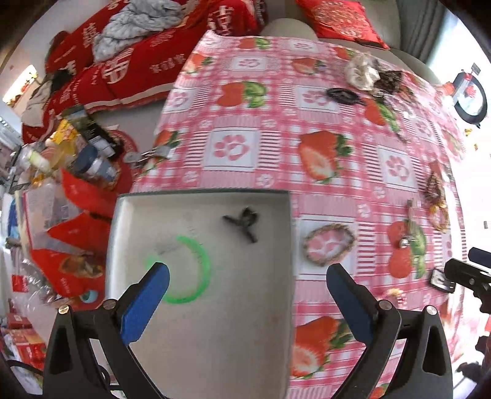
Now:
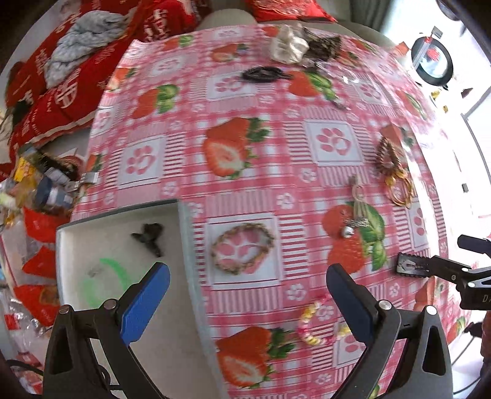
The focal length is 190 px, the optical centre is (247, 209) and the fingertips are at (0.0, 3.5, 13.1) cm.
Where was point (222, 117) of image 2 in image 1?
[312, 126]
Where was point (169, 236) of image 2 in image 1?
[265, 225]
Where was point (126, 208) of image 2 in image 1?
[221, 190]
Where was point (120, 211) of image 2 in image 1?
[213, 191]
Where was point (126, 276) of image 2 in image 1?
[206, 258]
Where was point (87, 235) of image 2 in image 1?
[158, 209]
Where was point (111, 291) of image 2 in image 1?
[181, 271]
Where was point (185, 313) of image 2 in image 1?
[270, 300]
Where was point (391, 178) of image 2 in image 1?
[435, 207]
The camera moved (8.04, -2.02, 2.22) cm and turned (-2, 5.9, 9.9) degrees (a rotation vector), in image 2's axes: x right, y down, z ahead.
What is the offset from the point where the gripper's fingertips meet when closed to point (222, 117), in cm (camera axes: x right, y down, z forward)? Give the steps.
Same point in image 1: (312, 126)
Lens distortion: too large to triangulate
Depth ≈ 22.8 cm
Right of the camera ≈ -3.3 cm
Down from the camera ≈ -12.3 cm
Offset = (right, down, depth) - fingertips = (-3.3, -12.3, 22.8) - (0.0, 3.5, 13.1) = (-3.3, -15.8, 9.7) cm
Between the fingers? no
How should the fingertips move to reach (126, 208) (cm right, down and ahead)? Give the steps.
Same point in image 1: (221, 190)
Lens distortion: too large to triangulate
Depth ≈ 16.6 cm
Right of the camera ≈ -12.4 cm
Down from the camera ≈ -0.1 cm
Offset = (right, down, depth) - fingertips = (-12.4, -0.1, 16.6) - (0.0, 3.5, 13.1) = (-12.4, -3.6, 3.5) cm
Between the fingers? no
